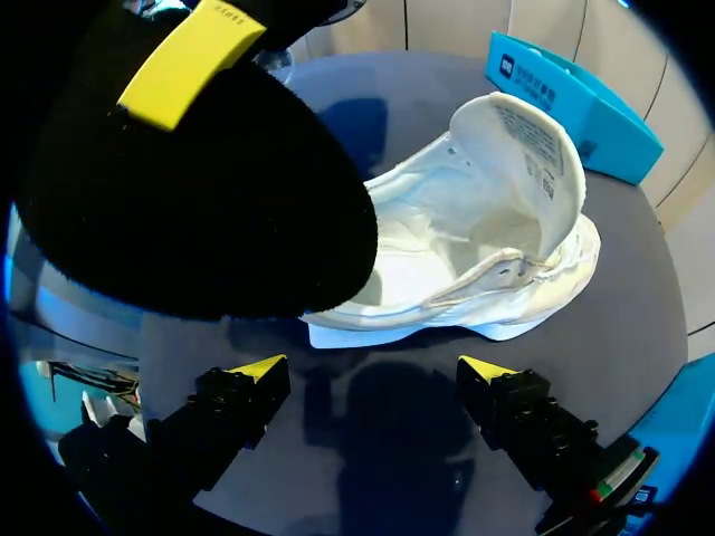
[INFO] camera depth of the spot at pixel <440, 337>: 18.2 centimetres.
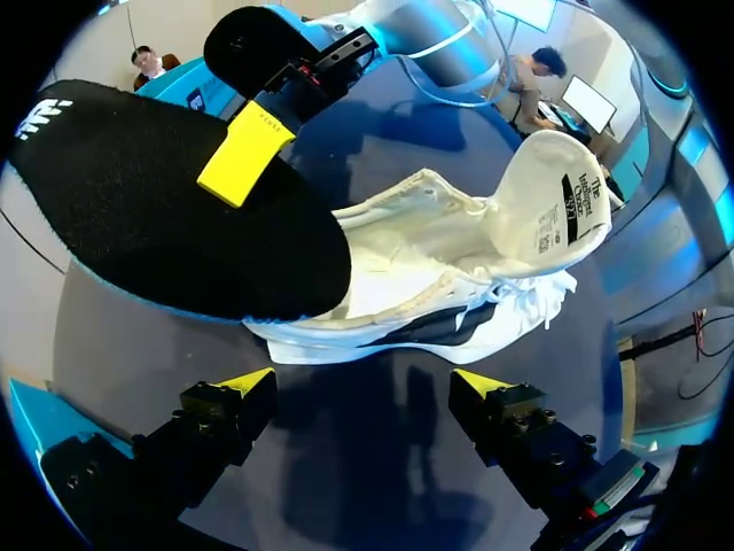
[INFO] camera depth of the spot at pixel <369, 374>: 18.6 centimetres.
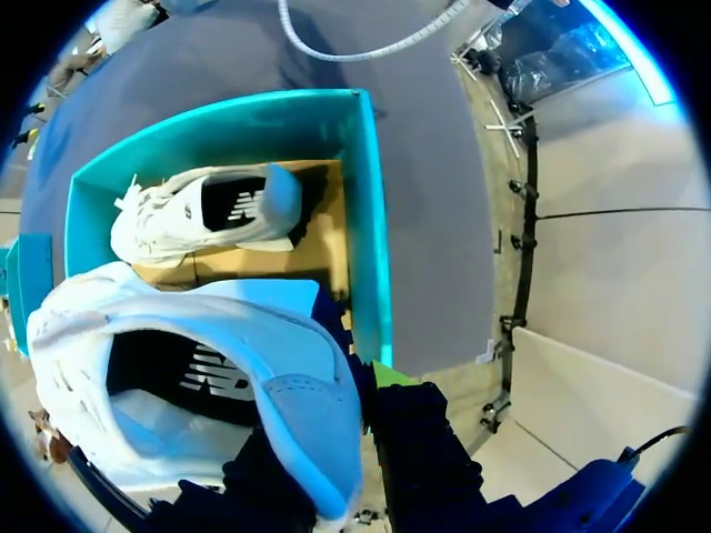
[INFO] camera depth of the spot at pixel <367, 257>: 19.5 centimetres.
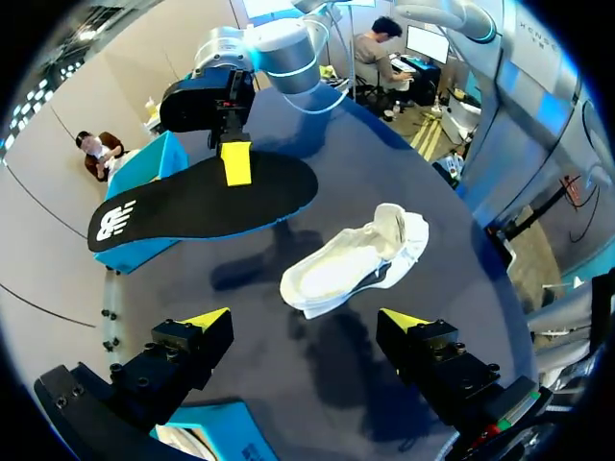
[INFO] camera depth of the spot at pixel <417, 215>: 33.5 centimetres.
